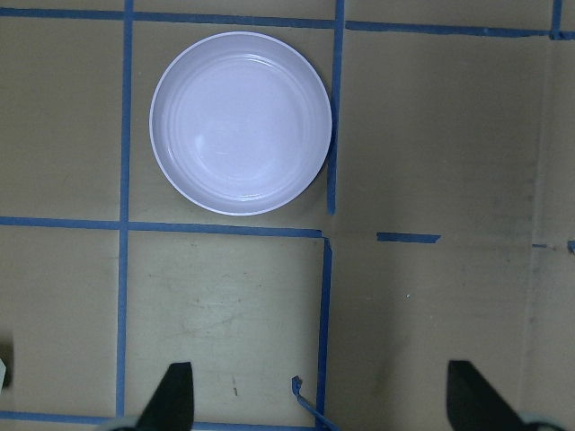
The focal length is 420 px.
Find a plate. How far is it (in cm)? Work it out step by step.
Pixel: (240, 111)
Edge pixels: (240, 31), (240, 215)
Size in the image = 215 - 31 = 184 px
Real size ≈ 20.2 cm
Depth = focal length · real size / size in the image = 420 · 20.2 / 184 = 46.1 cm
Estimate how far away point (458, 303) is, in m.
0.491
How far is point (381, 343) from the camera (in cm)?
49.4
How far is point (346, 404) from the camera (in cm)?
49.9
